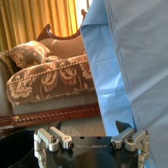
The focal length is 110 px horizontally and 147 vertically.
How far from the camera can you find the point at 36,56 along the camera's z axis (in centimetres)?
114.5

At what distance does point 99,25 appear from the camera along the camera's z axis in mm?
223

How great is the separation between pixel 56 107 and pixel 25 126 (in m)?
0.351

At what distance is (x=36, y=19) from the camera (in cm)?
243.8

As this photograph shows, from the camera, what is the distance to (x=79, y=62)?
2.952 feet

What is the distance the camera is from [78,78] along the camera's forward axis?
887mm

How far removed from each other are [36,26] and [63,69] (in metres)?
1.997

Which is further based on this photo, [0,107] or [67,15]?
[67,15]

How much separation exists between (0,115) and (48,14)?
1914 mm

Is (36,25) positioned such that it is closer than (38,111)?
No

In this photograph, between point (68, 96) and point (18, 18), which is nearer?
point (68, 96)

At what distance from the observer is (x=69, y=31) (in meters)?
2.432

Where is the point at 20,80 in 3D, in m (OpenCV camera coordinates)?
(-0.516, -0.020, 0.916)

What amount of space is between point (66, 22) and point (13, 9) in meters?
1.137

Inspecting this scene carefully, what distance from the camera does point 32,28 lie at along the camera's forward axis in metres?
2.481

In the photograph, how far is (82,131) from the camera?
0.975m

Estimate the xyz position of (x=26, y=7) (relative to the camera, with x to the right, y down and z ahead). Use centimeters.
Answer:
(-122.3, -120.9, 237.8)
